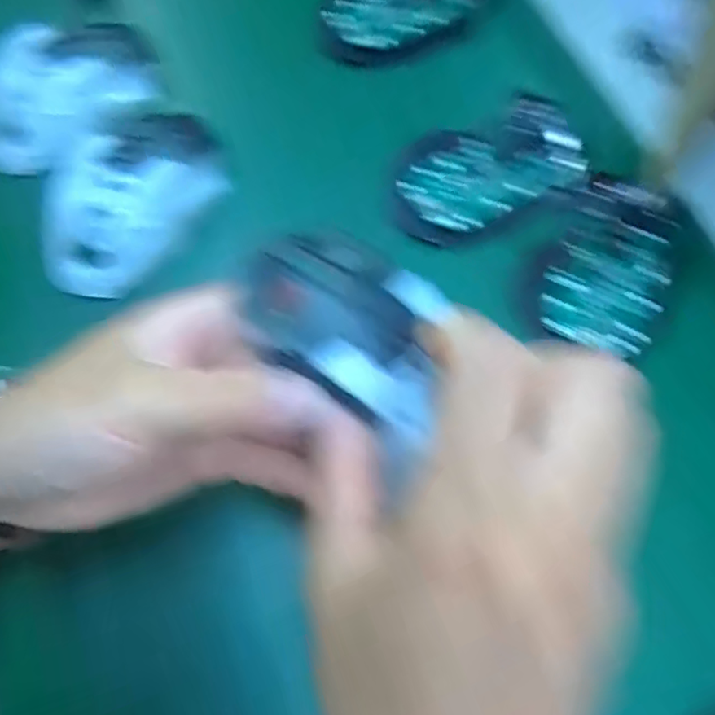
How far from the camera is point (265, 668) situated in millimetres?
285

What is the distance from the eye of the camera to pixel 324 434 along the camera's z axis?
0.173 metres

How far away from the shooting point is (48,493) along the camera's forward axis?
17.5 centimetres

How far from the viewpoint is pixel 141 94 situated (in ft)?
1.110

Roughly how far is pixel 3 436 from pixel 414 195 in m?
0.229

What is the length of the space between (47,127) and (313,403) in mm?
253

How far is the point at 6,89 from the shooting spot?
1.043 feet

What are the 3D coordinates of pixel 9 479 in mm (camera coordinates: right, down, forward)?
(-103, 36, 170)

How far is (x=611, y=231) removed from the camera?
305mm

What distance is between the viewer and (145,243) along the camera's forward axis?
293 mm

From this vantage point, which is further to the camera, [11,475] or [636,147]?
[636,147]

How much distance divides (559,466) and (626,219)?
22.4 centimetres

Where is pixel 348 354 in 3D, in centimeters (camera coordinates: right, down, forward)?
(-0.3, -0.1, 17.5)

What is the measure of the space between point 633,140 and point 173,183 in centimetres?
24.8

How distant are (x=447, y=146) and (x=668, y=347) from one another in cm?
16.0

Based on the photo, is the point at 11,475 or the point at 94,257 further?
the point at 94,257

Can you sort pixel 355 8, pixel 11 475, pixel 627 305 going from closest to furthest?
pixel 11 475 → pixel 627 305 → pixel 355 8

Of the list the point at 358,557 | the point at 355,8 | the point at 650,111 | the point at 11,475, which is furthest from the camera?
the point at 355,8

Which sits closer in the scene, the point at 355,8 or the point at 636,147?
the point at 636,147

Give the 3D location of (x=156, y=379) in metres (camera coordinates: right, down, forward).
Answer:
(-0.057, 0.006, 0.164)

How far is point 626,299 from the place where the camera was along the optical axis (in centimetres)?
29.1

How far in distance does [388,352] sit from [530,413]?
0.054 metres

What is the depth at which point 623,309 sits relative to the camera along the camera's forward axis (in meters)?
0.288
